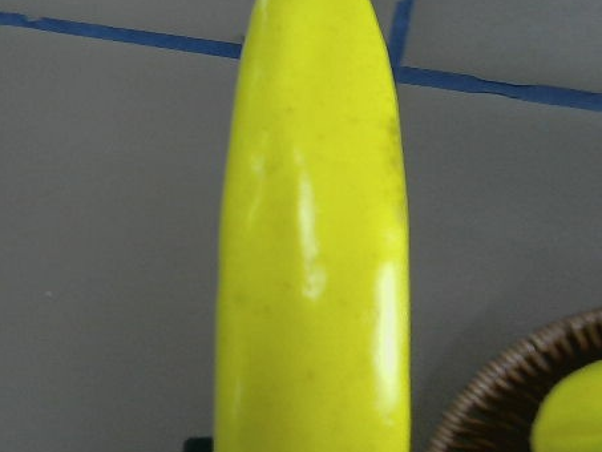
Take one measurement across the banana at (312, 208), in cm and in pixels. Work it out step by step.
Physical size ≈ 3.8 cm
Edge pixels: (222, 208), (405, 208)
Size in the image = 405 − 222 = 183 px
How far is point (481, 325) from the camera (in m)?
0.31
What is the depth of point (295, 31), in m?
0.14
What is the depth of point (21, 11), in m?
0.46
